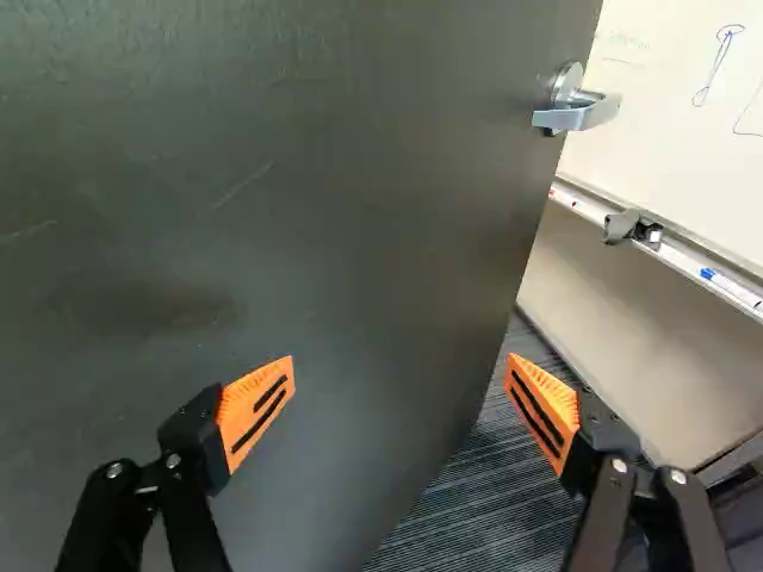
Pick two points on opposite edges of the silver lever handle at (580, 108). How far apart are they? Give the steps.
Actual size ≈ 7.3 cm
Opposite edges: (552, 91), (603, 122)
Size in the image = √((603 − 552)² + (122 − 91)²) = 60 px
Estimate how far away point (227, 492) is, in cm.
23.6
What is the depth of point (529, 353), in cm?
129.0
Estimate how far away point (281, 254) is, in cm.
18.1
